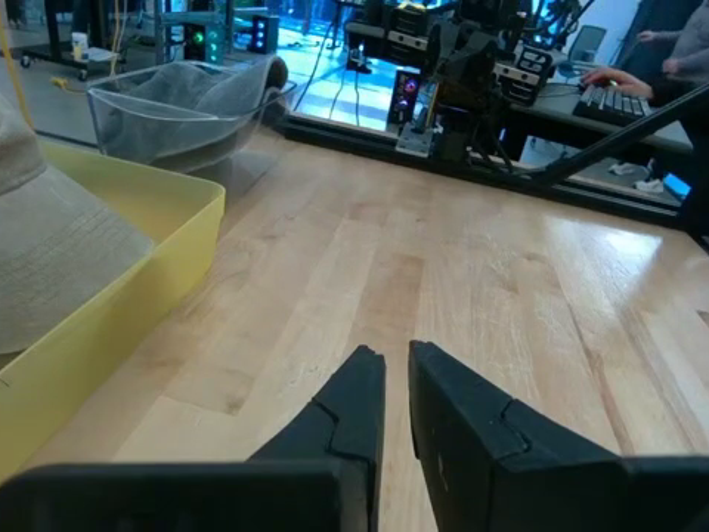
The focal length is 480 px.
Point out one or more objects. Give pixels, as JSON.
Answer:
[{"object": "person", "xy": [706, 34]}]

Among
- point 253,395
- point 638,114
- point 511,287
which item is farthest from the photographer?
point 638,114

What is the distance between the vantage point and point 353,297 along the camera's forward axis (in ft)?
1.295

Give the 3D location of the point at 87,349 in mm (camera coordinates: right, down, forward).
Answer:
(-141, 44, 249)

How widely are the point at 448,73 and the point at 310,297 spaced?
289mm

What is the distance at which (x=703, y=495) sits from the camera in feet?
0.117

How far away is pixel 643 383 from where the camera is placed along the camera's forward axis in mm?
365

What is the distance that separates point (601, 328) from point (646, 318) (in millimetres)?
66

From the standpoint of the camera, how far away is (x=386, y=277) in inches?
17.06

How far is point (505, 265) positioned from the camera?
19.60 inches

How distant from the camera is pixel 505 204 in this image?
0.656 metres

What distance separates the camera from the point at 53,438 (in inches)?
9.26

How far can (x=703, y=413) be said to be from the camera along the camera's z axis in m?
0.346

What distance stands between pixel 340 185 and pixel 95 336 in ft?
1.321

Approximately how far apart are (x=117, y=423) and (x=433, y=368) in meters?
0.222

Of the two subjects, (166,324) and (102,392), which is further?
(166,324)

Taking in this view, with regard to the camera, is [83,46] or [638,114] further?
[83,46]

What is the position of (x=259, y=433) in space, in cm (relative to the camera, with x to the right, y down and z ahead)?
(-5.2, 9.2, 26.1)
